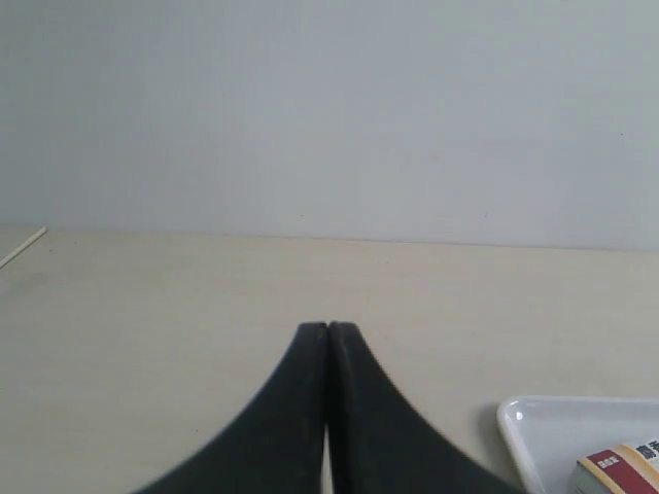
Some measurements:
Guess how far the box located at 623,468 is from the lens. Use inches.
It's about 12.3 in away.
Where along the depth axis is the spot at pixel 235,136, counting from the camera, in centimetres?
It's about 63.9 cm away.
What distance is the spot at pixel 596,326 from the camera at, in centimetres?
Its depth is about 53.3 cm.
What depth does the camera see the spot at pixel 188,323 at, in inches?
Roughly 20.0 in.
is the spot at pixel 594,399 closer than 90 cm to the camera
Yep
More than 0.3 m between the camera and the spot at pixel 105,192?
Yep
